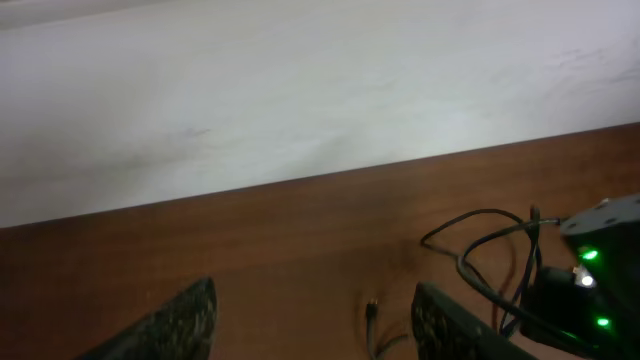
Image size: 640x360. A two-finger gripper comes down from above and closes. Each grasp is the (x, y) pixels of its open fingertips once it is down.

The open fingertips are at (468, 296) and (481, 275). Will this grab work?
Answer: Yes

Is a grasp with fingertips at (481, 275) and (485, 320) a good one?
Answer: Yes

